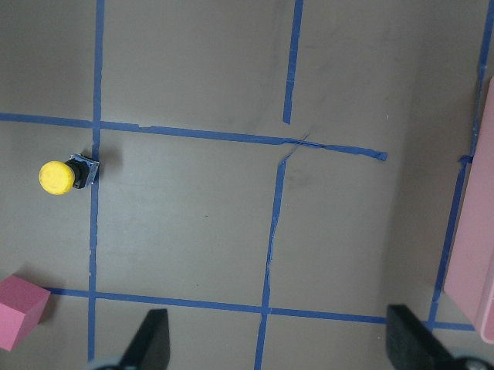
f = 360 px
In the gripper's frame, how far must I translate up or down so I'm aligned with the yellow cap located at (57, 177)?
Up by 4.3 cm.
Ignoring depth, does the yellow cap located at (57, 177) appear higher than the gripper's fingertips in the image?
Yes.
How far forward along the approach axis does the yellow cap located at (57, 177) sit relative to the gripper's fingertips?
23.7 cm.
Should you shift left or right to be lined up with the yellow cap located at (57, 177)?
Left.
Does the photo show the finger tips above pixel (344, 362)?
Yes.
